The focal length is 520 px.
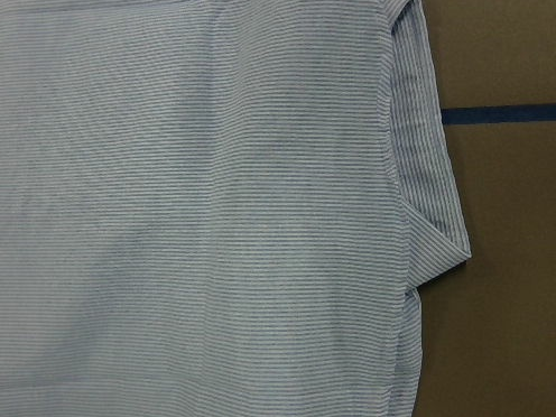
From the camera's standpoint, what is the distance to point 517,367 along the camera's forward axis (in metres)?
0.292

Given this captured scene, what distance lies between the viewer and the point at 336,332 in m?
0.311

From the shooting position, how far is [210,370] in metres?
0.342

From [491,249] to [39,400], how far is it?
323mm

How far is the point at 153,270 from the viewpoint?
1.180ft

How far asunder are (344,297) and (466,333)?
0.243ft

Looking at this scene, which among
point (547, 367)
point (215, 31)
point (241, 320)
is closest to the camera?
point (547, 367)

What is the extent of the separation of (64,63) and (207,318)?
0.217 m

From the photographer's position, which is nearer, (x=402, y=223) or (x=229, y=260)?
(x=402, y=223)

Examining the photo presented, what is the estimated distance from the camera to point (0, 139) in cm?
40.6

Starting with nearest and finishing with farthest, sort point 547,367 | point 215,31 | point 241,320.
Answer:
point 547,367 < point 241,320 < point 215,31

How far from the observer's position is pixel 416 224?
0.992ft

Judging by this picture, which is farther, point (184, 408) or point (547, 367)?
point (184, 408)

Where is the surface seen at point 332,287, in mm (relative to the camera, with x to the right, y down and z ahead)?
(33, 48, 314)

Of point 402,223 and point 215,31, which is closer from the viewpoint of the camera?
point 402,223

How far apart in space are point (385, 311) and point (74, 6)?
311 millimetres

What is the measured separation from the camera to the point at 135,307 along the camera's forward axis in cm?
36.4

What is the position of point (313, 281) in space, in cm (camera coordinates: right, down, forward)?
(2.2, 4.5, 31.6)

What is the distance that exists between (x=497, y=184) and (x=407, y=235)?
0.060m

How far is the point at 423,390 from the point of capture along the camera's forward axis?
1.011ft

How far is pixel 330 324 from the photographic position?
312 millimetres

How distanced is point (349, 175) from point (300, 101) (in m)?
0.054

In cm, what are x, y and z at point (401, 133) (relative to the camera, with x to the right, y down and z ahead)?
(7.6, -4.6, 31.3)
